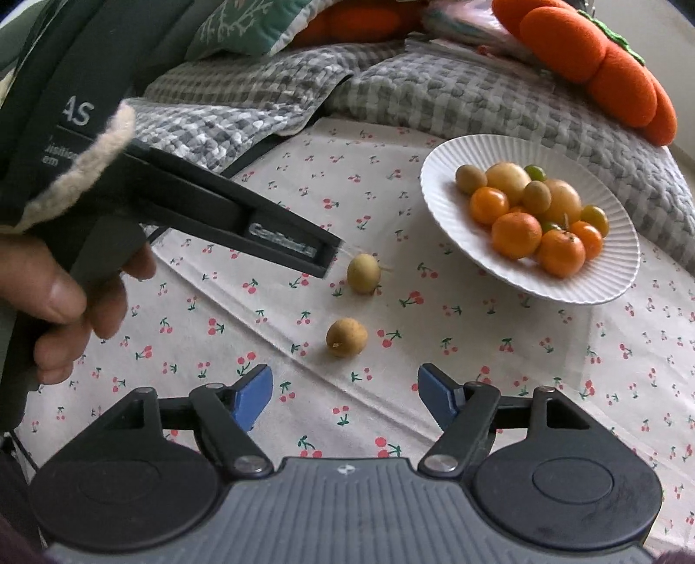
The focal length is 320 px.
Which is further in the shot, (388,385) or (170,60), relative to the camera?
(170,60)

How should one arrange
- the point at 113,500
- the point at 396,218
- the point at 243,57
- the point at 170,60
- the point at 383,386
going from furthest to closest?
the point at 170,60 > the point at 243,57 > the point at 396,218 > the point at 383,386 > the point at 113,500

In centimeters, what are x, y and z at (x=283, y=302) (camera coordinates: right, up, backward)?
(-4.6, -0.6, -24.0)

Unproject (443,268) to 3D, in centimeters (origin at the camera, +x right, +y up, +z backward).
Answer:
(7.8, 2.1, -24.6)

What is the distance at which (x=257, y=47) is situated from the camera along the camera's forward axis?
1.214ft

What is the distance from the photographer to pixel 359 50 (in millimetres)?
431

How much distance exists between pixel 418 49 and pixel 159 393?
1.817ft

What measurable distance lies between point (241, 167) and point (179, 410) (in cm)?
33.4

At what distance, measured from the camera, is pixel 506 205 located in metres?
0.23

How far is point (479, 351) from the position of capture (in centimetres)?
20.6

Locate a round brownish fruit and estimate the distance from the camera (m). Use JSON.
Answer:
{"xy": [346, 337], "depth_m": 0.198}

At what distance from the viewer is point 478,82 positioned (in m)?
0.32

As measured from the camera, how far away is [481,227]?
0.781 feet

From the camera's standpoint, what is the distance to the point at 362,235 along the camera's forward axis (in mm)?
272

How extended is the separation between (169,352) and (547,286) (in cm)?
27.9

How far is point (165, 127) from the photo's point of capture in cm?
31.7

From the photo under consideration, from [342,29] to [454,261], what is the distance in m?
0.50

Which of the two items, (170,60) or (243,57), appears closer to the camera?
(243,57)
